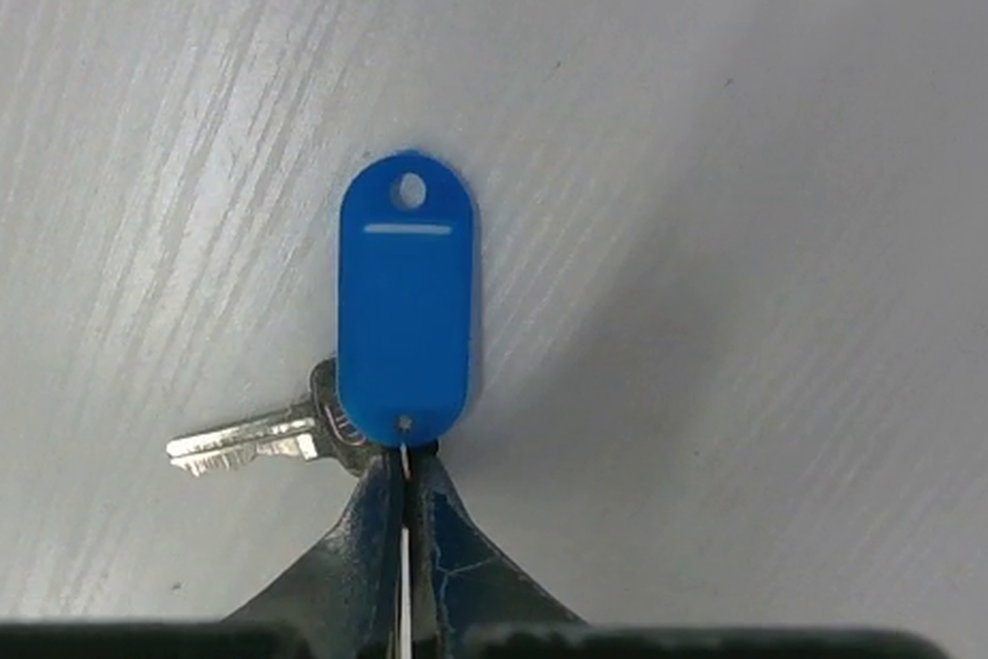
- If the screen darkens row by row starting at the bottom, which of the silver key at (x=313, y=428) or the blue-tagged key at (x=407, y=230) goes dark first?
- The silver key
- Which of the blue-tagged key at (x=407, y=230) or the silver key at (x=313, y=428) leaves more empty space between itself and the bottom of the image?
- The blue-tagged key
